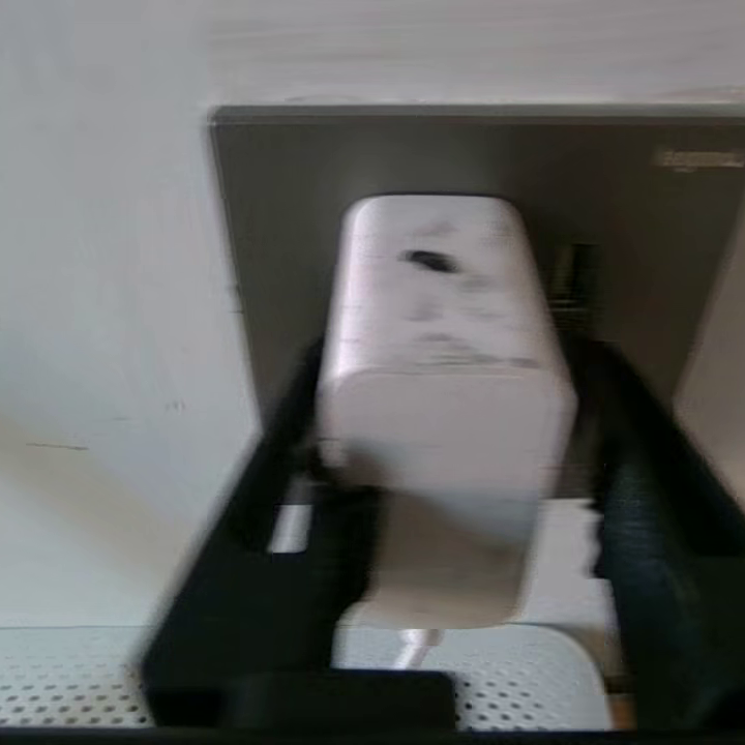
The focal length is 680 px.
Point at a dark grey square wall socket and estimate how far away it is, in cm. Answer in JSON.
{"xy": [624, 177], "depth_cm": 11.0}
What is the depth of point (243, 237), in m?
0.116
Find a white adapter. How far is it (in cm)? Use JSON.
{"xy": [444, 384], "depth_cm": 8.5}
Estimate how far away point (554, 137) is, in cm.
10.6
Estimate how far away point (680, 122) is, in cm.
10.4
